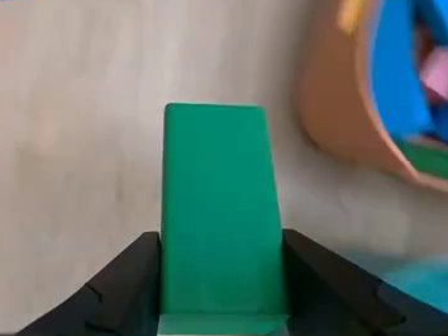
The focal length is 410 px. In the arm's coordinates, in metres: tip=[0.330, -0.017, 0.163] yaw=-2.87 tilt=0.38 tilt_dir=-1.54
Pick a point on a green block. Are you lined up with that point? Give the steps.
Green block: at (217, 212)
Spot straight below the gripper: (219, 248)
Gap right in the picture ~ -0.001 m
Gap up in the picture ~ 0.010 m
Picture right, in the arm's axes = (cos(yaw), sin(yaw)) = (cos(-2.87), sin(-2.87)) = (-0.963, -0.268)
Picture up, in the arm's axes = (-sin(yaw), cos(yaw)) = (0.268, -0.963)
Move = gap right * picture right + gap up * picture up = -0.001 * (-0.963, -0.268) + 0.010 * (0.268, -0.963) = (0.004, -0.009) m
New position = tip + move = (0.330, -0.017) + (0.004, -0.009) = (0.334, -0.026) m
Length of the move = sqrt(0.004**2 + (-0.009)**2) = 0.010 m
Lined up (within 0.02 m)? 0.010 < 0.02, so yes
